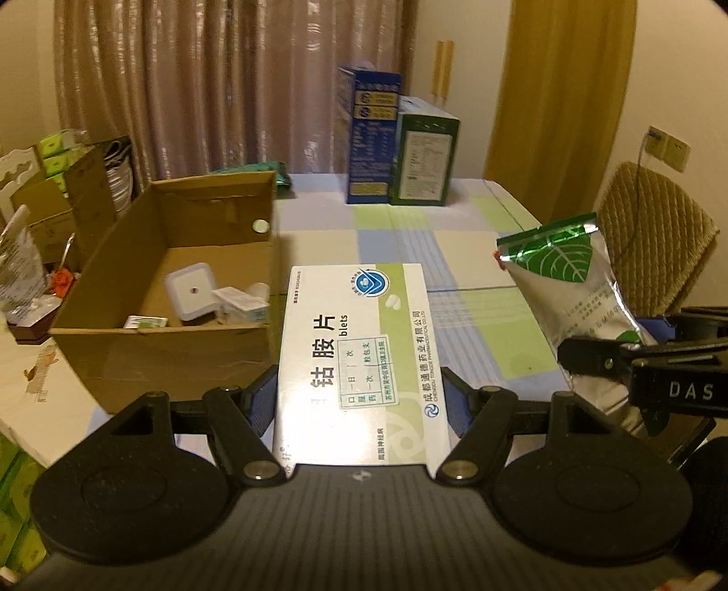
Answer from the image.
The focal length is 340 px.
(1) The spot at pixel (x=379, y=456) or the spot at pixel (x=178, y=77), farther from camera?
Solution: spot at pixel (x=178, y=77)
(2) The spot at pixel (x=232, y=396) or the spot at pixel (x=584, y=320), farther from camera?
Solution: spot at pixel (x=584, y=320)
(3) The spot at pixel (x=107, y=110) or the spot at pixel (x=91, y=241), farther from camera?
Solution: spot at pixel (x=107, y=110)
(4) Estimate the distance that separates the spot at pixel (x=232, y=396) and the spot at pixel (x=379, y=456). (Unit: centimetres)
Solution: 5.9
